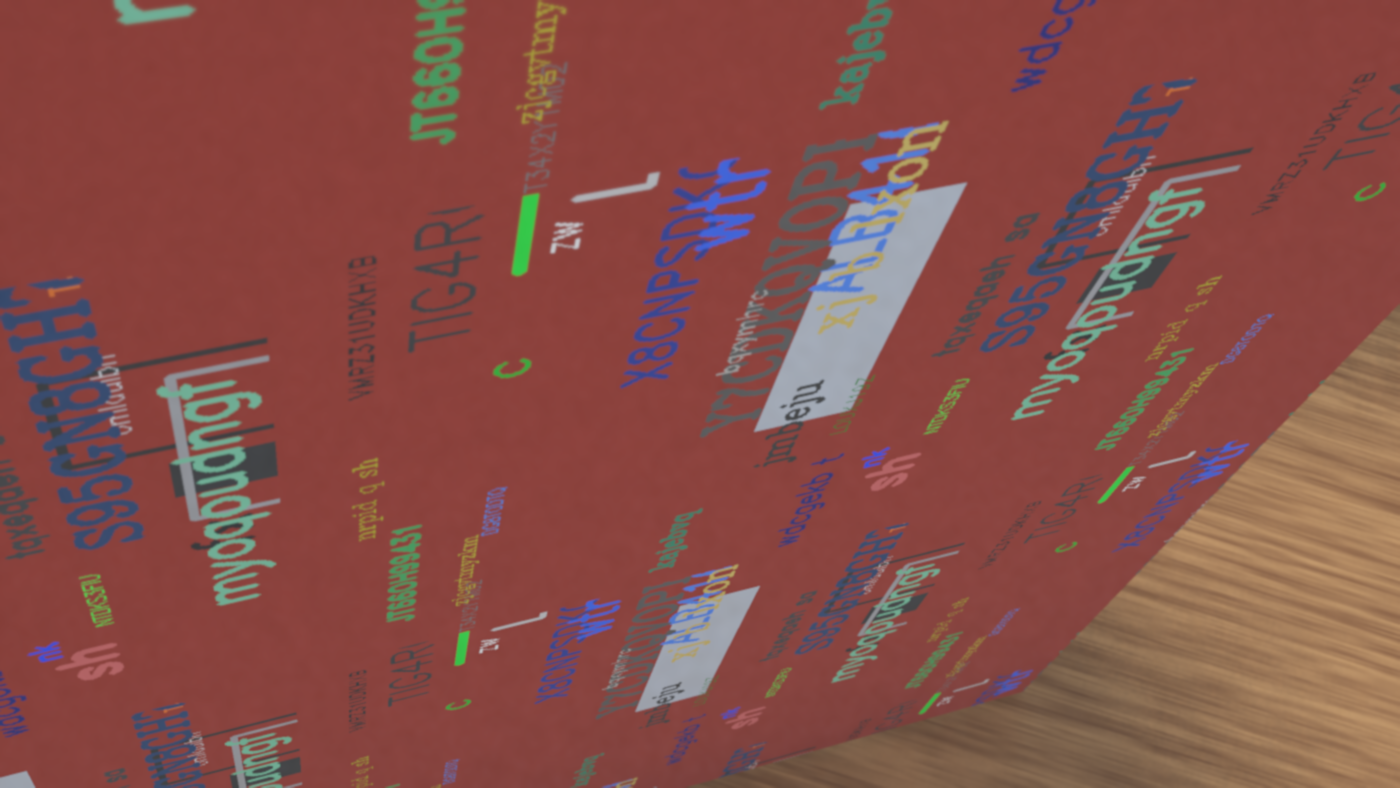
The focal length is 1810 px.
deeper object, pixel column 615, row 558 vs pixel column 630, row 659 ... pixel column 630, row 659
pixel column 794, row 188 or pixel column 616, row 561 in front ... pixel column 794, row 188
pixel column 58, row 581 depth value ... 17.8 cm
